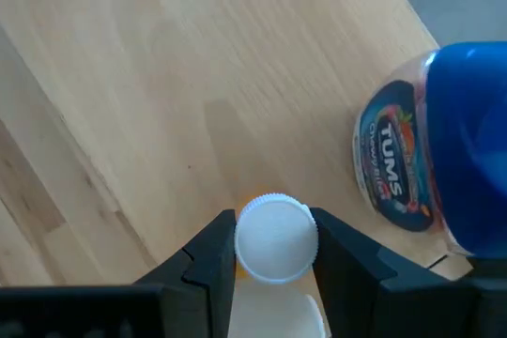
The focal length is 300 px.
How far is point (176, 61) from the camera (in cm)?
16.5
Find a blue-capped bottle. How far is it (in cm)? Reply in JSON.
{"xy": [448, 135], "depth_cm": 8.8}
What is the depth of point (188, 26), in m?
0.17
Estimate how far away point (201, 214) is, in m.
0.16
